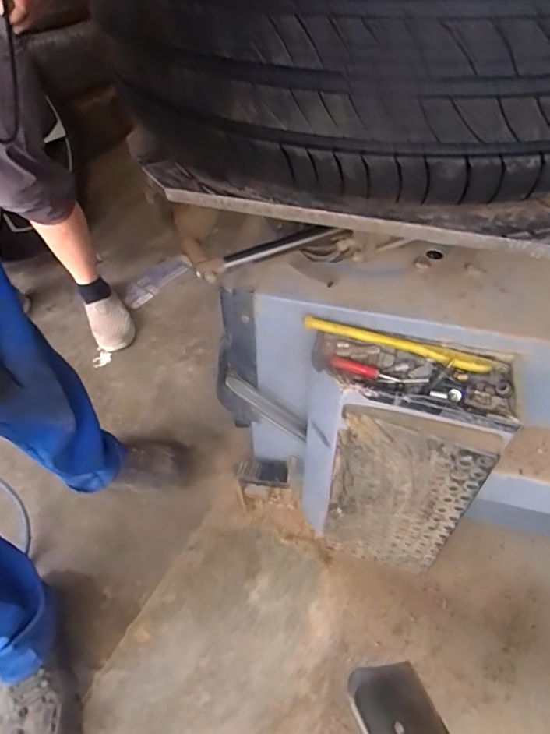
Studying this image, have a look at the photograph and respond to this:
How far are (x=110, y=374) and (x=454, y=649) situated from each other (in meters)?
0.931

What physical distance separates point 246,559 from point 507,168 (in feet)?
2.541

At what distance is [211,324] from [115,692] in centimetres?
85.3

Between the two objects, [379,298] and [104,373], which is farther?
[104,373]

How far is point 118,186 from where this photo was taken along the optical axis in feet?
5.795

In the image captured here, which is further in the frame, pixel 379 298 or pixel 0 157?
pixel 0 157

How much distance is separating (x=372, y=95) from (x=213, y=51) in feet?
0.370

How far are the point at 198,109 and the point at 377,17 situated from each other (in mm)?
147

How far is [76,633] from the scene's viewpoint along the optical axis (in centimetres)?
81.2

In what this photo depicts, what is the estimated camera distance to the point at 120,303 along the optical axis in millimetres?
1305

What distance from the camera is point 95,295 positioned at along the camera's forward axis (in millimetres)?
1311

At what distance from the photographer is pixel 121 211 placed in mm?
1773

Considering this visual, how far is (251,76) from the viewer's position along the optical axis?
32.6 centimetres

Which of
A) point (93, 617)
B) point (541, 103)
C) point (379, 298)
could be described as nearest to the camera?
point (541, 103)

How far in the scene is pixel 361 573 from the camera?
0.885 m

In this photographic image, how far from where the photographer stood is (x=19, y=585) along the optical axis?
70.0 centimetres

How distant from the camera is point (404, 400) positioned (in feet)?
1.831

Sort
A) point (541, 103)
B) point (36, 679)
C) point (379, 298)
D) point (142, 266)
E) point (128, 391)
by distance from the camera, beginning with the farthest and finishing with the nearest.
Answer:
point (142, 266), point (128, 391), point (36, 679), point (379, 298), point (541, 103)

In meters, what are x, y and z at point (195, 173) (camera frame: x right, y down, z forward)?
(-0.080, -0.195, 0.487)

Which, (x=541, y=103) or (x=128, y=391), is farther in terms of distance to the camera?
(x=128, y=391)

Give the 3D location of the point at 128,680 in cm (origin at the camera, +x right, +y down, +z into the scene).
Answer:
(-23.4, 50.3, 77.5)

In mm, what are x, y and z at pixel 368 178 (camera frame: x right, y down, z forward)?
(69, -139, 355)

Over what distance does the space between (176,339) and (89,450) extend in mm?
479
